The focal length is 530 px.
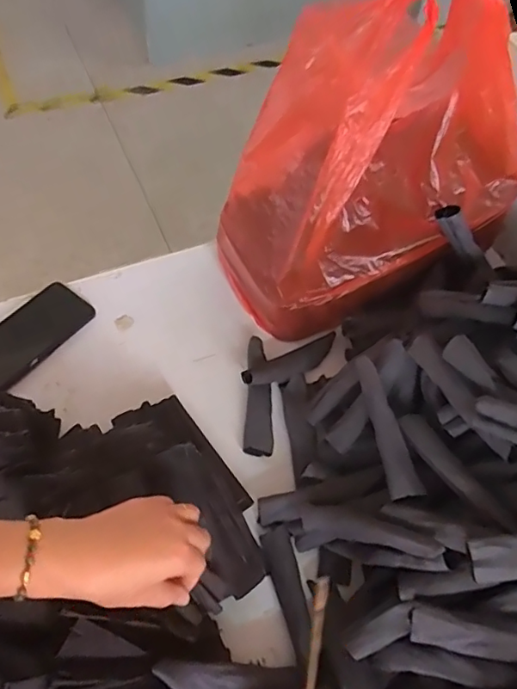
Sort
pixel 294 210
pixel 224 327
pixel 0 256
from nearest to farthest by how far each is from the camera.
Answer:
pixel 294 210 → pixel 224 327 → pixel 0 256

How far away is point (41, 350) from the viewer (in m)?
0.68

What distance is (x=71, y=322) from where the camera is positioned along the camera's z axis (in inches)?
27.92

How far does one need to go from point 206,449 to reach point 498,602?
319mm

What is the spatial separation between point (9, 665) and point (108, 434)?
0.23 metres

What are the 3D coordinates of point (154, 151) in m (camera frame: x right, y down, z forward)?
(-0.439, -0.814, 2.259)

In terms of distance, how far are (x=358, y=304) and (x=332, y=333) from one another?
5.7cm

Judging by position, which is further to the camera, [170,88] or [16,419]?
[170,88]

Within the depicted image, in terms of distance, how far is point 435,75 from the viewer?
26.51 inches

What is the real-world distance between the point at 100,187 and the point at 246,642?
2073 mm

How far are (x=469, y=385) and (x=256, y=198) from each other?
0.33 m

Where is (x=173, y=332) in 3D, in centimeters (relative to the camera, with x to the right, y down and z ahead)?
(-11.5, -1.6, 72.2)

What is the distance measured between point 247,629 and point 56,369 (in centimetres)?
38.1

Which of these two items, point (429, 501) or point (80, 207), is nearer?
point (429, 501)

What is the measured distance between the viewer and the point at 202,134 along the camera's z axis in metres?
2.24

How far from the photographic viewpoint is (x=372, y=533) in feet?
1.69

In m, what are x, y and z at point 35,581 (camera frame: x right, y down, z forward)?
(-0.153, 0.163, 0.366)

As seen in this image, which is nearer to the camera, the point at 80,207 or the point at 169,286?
the point at 169,286

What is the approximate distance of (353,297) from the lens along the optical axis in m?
0.66

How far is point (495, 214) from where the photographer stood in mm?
677

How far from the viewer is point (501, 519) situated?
18.99 inches

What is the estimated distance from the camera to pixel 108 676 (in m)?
0.46

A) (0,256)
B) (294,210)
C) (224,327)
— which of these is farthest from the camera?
(0,256)
